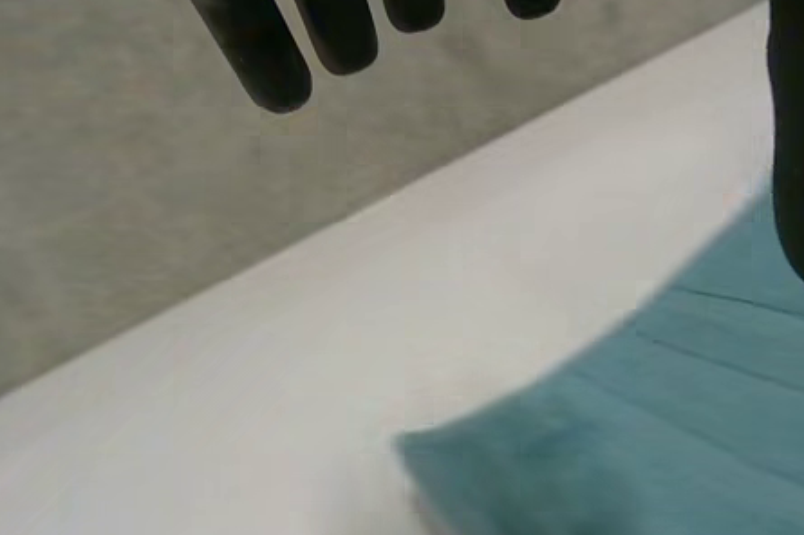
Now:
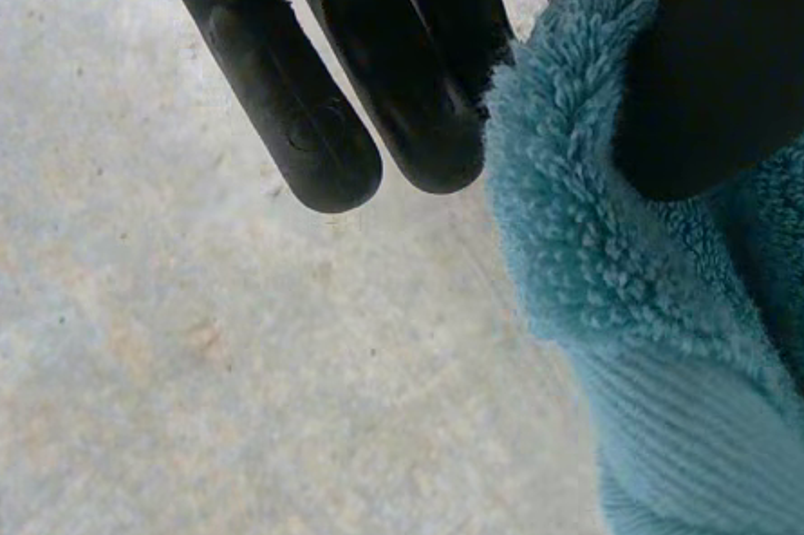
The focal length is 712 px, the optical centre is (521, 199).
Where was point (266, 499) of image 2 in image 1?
[95, 24]
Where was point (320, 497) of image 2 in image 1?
[152, 34]
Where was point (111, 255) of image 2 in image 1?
out of view
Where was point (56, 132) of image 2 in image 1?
out of view
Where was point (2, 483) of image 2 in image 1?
out of view
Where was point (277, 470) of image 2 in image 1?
out of view
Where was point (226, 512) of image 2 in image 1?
[53, 27]
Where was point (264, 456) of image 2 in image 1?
out of view
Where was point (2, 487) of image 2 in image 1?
out of view
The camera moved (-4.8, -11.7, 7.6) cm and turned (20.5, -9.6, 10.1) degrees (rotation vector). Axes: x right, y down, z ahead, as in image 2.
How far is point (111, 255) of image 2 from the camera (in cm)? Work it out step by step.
In image 1: out of view, so can't triangulate
Estimated depth ≈ 60.8 cm
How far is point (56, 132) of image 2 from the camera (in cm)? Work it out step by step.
In image 1: out of view, so can't triangulate
Estimated depth ≈ 61.6 cm
